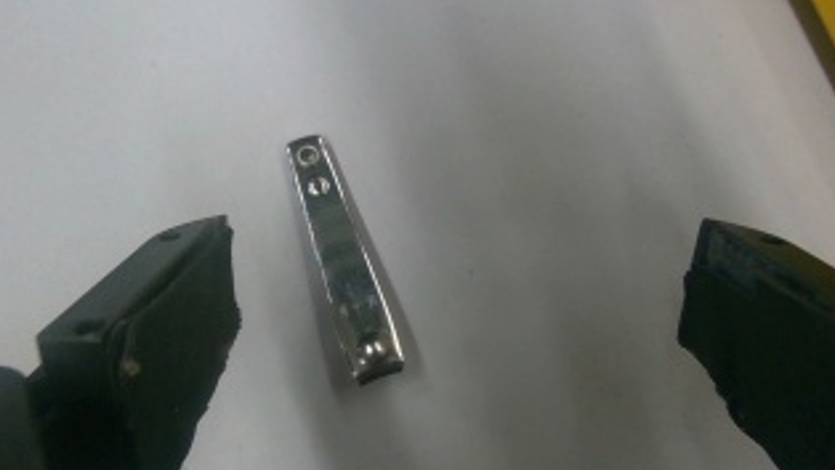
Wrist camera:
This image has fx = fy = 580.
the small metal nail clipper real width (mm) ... 12
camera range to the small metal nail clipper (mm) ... 128
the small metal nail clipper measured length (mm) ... 57
